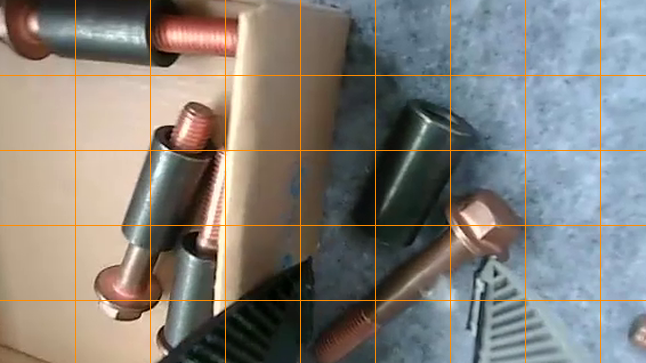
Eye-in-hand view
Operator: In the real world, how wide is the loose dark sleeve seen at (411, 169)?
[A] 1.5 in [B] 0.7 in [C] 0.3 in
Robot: [B]
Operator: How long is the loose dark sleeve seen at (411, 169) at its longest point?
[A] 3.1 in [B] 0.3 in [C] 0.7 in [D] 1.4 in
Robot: [D]
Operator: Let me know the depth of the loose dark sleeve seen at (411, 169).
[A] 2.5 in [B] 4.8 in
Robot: [B]
